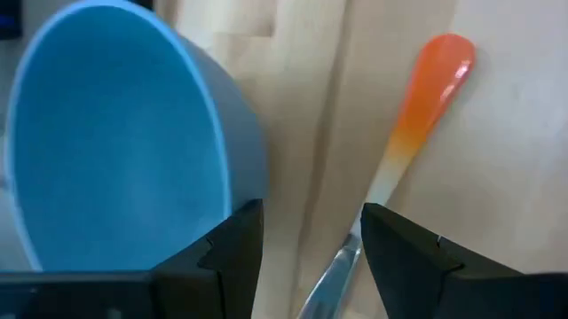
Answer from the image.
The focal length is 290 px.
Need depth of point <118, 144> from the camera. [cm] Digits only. 16.2
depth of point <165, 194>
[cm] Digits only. 17.2
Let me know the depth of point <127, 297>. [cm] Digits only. 3.6
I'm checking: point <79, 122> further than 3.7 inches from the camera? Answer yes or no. Yes.
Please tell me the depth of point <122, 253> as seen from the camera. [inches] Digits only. 6.0
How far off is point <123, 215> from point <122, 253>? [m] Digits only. 0.021
